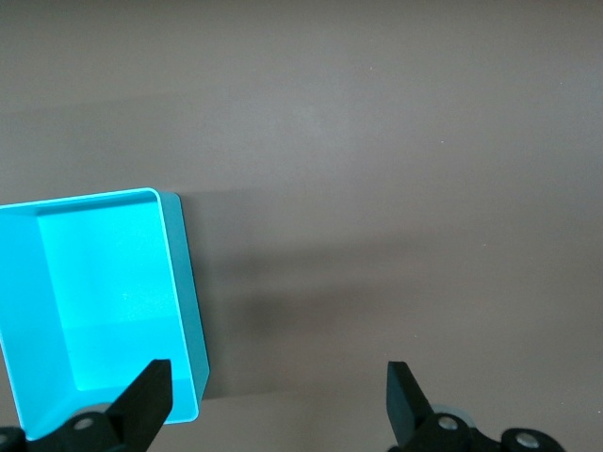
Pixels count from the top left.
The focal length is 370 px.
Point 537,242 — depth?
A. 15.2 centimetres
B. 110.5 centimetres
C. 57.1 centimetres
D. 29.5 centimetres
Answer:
C
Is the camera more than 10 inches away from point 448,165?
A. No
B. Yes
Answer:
B
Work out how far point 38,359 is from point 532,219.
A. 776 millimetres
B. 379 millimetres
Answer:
A
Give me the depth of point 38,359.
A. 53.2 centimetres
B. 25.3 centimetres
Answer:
A
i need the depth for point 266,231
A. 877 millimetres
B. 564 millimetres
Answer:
B
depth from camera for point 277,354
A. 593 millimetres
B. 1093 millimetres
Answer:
A
